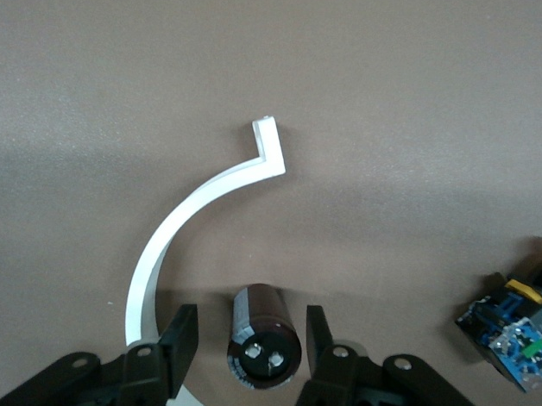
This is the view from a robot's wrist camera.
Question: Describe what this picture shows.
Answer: A black two-fingered gripper is open around a dark cylindrical capacitor on a plain greyish-brown surface, with a curved white piece beside it and a blue electronic part at the right edge.

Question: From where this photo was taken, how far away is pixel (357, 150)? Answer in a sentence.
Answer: The estimated depth of pixel (357, 150) from the camera is 6.8 inches.

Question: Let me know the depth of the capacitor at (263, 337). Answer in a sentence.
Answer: From where the picture was taken, the capacitor at (263, 337) is about 5.1 inches away.

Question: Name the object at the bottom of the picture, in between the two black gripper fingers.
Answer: It is a dark cylindrical capacitor with two metal terminals on its end.

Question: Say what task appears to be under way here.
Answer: The gripper seems to be getting ready to pick up the dark cylindrical part between its fingers.

